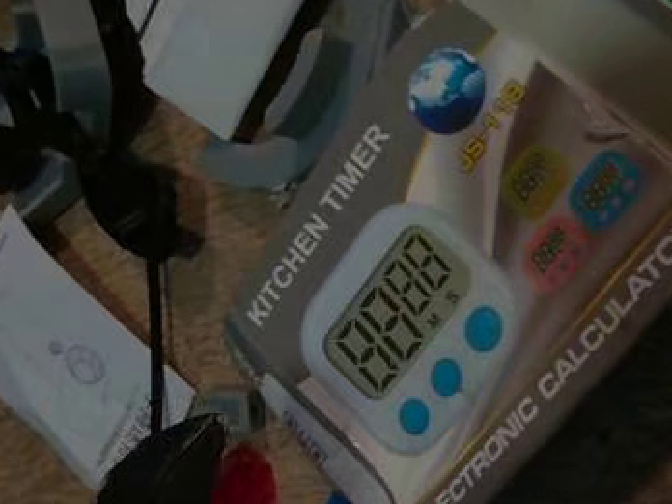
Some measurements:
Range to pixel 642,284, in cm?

The camera is 10.6 centimeters from pixel 642,284.

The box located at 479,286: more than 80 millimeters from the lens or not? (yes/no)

yes

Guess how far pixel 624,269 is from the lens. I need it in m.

0.108 meters, roughly.

